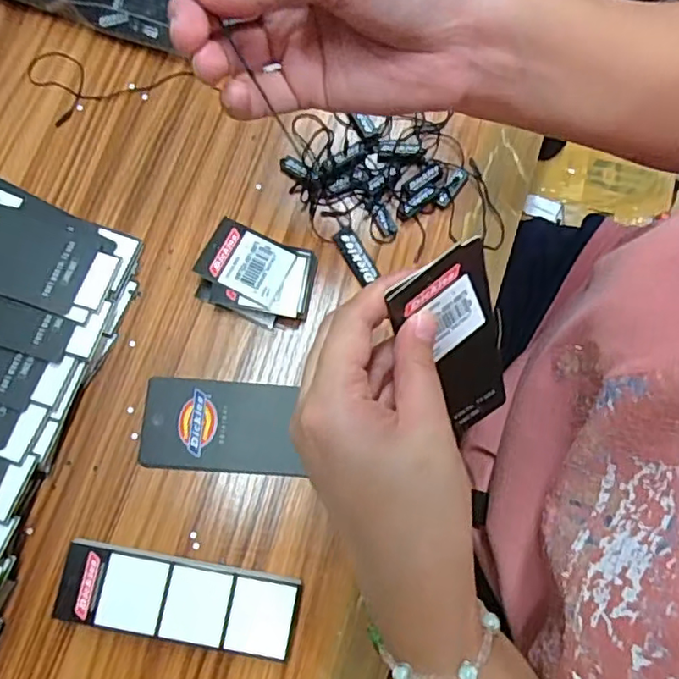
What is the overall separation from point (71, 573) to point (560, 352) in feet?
0.895

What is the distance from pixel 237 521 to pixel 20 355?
0.147 meters

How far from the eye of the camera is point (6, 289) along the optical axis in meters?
0.327

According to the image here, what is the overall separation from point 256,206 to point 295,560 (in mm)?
208

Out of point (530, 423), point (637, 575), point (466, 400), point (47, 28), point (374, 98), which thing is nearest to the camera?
point (637, 575)

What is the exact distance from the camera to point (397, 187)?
0.370 metres

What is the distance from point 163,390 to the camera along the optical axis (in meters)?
0.339

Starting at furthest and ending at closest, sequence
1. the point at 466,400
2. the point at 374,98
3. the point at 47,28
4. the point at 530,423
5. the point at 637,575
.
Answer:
the point at 47,28
the point at 530,423
the point at 466,400
the point at 374,98
the point at 637,575

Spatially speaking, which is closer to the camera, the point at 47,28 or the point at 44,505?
the point at 44,505

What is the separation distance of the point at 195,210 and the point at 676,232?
0.257m

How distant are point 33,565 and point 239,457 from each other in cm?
12.1

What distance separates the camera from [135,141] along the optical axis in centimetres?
37.3

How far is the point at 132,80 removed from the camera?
38.0 centimetres

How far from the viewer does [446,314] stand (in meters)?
0.259

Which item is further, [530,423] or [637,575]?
[530,423]

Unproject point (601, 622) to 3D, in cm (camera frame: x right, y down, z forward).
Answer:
(9.5, 10.3, 21.7)

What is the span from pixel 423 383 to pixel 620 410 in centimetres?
8.2

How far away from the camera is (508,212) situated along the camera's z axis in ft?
1.204

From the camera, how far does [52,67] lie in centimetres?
37.9

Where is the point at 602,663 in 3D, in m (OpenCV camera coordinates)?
(0.093, 0.115, 0.212)

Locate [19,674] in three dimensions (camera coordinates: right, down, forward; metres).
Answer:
(-0.165, 0.172, 0.308)

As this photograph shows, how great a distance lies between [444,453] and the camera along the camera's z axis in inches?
8.59

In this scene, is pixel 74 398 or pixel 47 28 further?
pixel 47 28
